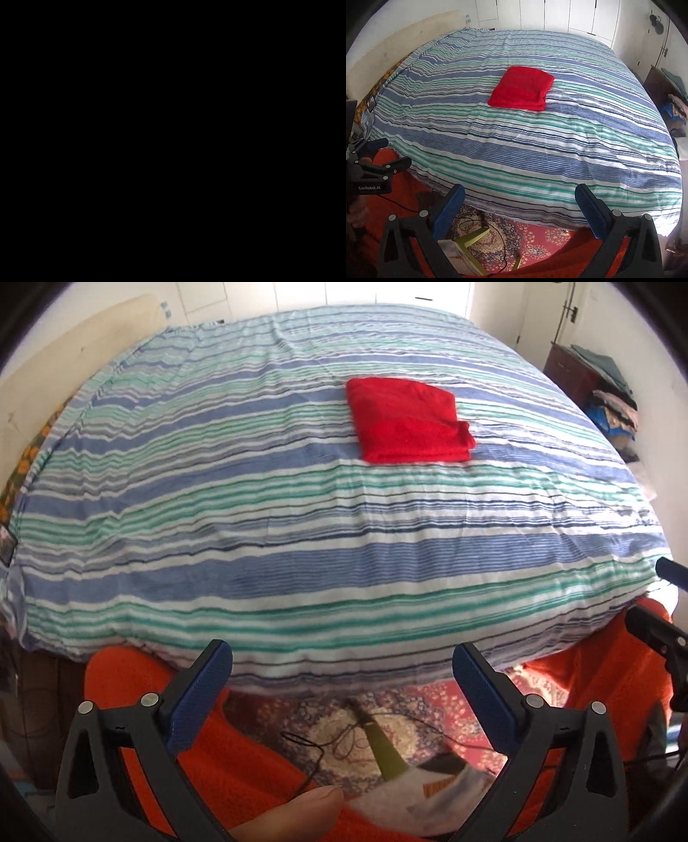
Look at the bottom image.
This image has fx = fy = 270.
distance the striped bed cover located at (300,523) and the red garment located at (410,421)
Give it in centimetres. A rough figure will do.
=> Close to 23 centimetres.
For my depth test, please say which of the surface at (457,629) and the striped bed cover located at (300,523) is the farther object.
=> It would be the striped bed cover located at (300,523).
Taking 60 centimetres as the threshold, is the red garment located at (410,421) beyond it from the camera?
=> no
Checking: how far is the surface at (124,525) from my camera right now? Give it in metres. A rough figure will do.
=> That's 0.34 metres.
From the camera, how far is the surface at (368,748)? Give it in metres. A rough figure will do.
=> I'd say 0.55 metres.
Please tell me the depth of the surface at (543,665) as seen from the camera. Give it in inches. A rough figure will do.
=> I'd estimate 15 inches.
